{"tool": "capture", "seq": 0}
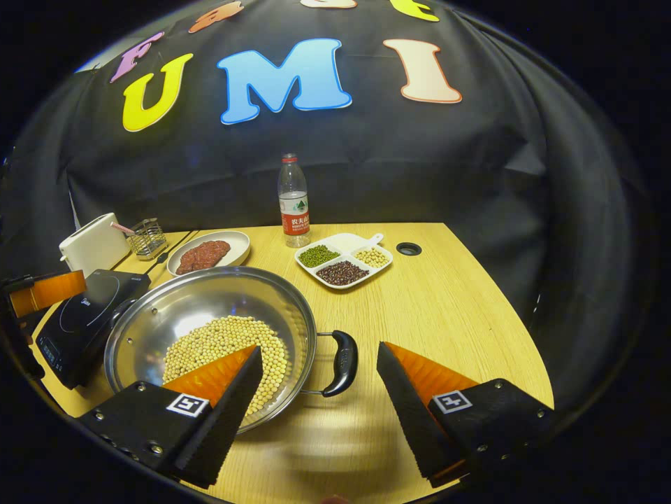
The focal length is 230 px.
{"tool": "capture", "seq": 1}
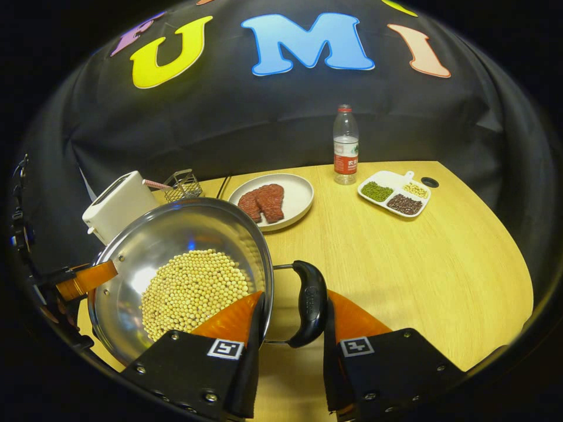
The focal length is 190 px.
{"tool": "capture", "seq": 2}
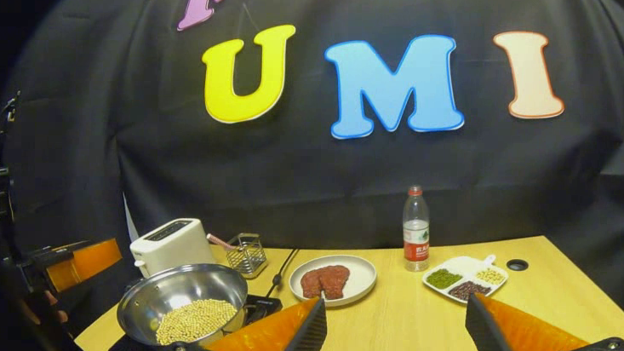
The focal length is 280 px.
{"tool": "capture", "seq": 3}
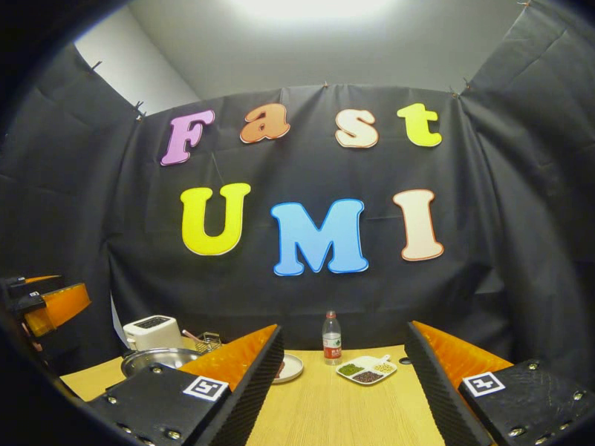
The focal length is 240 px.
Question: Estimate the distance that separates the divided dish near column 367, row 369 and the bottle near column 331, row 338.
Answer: 166 mm

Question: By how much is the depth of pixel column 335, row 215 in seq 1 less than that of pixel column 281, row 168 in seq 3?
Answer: 582 mm

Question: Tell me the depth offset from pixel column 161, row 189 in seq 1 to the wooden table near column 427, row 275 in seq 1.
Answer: -221 mm

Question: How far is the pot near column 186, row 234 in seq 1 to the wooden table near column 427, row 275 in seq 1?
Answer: 378 mm

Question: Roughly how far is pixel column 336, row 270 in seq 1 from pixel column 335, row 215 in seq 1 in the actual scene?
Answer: 144 mm

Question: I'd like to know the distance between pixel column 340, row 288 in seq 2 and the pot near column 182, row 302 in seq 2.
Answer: 354 mm

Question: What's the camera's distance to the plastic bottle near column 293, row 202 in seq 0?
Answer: 445 mm

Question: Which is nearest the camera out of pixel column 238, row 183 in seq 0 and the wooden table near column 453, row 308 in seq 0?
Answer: the wooden table near column 453, row 308 in seq 0

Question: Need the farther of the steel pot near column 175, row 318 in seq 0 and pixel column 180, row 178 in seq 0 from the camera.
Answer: pixel column 180, row 178 in seq 0

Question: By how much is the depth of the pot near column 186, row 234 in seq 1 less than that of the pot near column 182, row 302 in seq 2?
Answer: 216 mm

